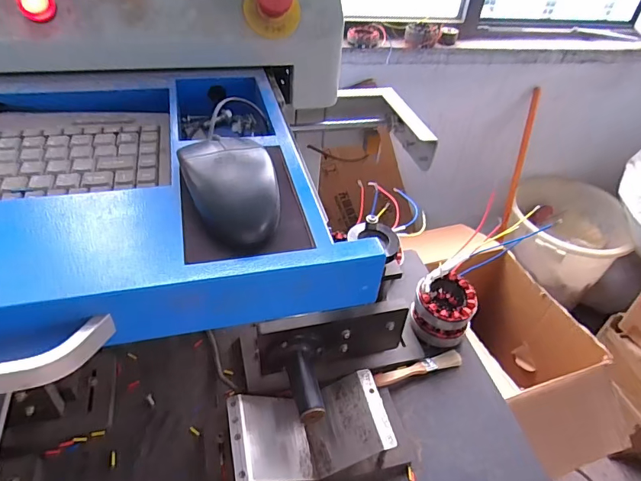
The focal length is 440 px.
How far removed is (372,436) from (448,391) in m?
0.166

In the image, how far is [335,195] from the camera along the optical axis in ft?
4.899

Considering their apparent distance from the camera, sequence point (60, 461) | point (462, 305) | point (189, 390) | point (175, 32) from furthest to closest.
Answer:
point (462, 305)
point (189, 390)
point (60, 461)
point (175, 32)

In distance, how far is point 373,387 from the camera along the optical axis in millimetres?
543

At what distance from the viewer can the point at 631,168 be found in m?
1.368

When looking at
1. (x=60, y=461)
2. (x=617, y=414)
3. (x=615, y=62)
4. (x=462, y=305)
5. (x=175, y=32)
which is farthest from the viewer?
(x=615, y=62)

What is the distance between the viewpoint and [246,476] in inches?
18.22

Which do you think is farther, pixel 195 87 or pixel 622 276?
pixel 622 276

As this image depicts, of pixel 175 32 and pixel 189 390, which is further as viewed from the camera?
pixel 189 390

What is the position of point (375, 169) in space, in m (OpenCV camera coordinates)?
(0.180, -0.232, 1.433)

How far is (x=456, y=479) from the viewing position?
531 mm

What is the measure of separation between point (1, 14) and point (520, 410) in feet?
3.517

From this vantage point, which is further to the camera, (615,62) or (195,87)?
(615,62)

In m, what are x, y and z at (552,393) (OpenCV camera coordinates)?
(0.511, 0.336, 0.970)

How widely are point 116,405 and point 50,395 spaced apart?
0.088 metres

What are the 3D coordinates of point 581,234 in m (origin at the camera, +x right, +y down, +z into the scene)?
(0.943, -0.021, 1.593)

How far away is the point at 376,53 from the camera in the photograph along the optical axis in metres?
1.231

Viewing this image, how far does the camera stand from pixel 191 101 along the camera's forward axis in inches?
18.14

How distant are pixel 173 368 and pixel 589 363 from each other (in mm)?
984

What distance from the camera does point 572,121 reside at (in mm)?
1544

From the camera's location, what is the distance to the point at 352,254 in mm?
283

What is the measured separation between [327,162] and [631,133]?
1.169 meters

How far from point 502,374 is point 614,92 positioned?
1.061 metres
